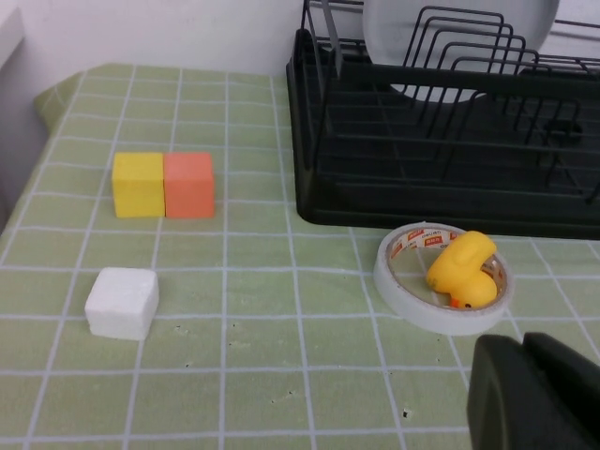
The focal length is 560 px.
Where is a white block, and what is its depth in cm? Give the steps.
Position in the image: (123, 302)
Edge pixels: (87, 298), (157, 307)
Apparent span = √((157 - 87)² + (307 - 298)²) = 71 px
Real span ≈ 4.4 cm
Depth = focal length · real span / apparent span = 560 · 4.4 / 71 = 34.7 cm
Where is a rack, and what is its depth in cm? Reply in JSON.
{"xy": [422, 197], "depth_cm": 46.5}
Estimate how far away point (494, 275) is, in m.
0.40
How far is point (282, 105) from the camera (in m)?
0.64
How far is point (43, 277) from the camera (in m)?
0.39
